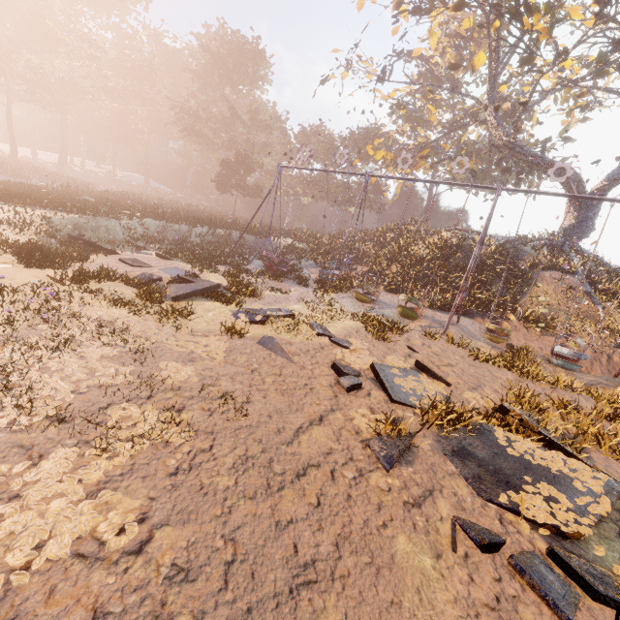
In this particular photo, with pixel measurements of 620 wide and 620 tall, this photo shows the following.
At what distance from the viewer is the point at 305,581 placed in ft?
10.3

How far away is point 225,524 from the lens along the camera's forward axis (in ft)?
10.6

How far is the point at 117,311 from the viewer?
24.8 feet

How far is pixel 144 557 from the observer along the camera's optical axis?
276 cm

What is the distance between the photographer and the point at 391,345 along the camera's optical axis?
1035 centimetres

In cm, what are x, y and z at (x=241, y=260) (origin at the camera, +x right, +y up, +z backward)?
(-432, 315, -1959)

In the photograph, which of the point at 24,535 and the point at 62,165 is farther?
the point at 62,165

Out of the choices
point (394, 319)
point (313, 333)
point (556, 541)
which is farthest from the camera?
point (394, 319)

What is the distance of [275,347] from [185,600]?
579 centimetres

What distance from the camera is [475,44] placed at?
39.7 metres

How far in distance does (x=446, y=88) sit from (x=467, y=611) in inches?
1114

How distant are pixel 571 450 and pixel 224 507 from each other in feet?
21.5

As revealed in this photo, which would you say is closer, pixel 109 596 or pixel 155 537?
pixel 109 596

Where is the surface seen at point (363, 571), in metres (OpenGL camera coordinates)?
(0.58, -2.81, -3.34)

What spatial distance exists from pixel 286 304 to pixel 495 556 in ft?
32.1

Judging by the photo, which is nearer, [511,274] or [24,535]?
[24,535]

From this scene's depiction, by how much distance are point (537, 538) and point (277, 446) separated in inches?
146

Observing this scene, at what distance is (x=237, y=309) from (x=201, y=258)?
8.57 m

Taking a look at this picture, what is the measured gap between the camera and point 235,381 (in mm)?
6172

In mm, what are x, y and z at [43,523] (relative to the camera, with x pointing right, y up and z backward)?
(-2410, -1929, -2799)

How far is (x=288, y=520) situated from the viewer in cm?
362

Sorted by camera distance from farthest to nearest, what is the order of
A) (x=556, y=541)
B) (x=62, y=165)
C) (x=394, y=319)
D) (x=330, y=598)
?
(x=62, y=165)
(x=394, y=319)
(x=556, y=541)
(x=330, y=598)

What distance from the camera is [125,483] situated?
3377 mm
